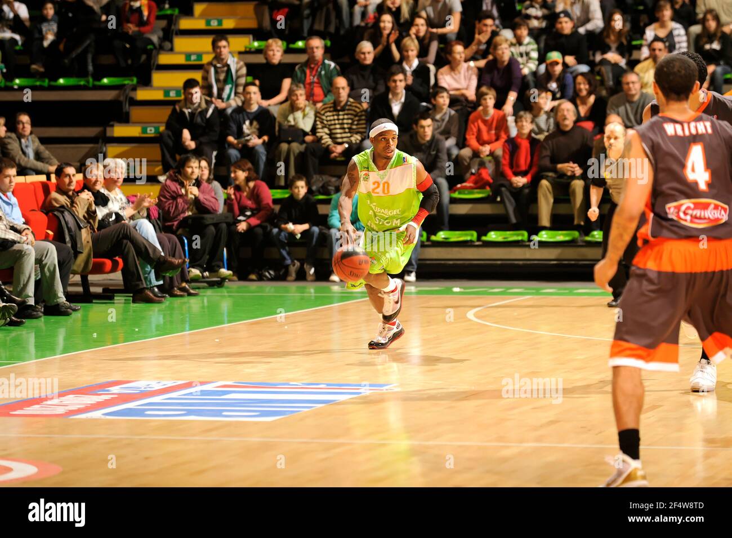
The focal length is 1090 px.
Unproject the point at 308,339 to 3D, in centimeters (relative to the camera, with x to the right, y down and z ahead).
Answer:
(-49, 61, 934)

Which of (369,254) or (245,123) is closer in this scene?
(369,254)

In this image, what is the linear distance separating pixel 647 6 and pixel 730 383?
11.8 meters

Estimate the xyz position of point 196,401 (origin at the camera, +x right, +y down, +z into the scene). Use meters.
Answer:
(-1.00, 0.79, 6.47)

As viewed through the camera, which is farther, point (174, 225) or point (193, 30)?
point (193, 30)

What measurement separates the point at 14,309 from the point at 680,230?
731 centimetres

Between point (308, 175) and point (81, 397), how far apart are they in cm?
953

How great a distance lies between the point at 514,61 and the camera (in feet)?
53.1

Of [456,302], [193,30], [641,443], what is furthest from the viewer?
[193,30]

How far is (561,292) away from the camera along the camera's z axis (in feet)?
44.2

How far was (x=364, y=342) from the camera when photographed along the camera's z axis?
9.14 metres

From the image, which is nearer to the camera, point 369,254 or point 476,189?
point 369,254

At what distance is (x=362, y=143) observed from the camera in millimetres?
15859

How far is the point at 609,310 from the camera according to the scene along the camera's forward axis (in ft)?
37.6

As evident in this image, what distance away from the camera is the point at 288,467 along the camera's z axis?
4812 mm

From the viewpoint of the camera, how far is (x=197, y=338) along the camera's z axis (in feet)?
31.0

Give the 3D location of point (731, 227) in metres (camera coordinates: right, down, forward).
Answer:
(1.53, -0.17, 4.55)

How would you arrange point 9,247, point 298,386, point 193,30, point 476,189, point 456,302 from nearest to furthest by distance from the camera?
point 298,386 < point 9,247 < point 456,302 < point 476,189 < point 193,30

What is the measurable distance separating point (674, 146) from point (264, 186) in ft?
36.8

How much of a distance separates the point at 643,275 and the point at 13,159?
12482mm

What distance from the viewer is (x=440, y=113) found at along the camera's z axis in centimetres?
1584

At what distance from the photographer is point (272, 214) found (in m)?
15.5

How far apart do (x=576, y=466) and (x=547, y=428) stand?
841mm
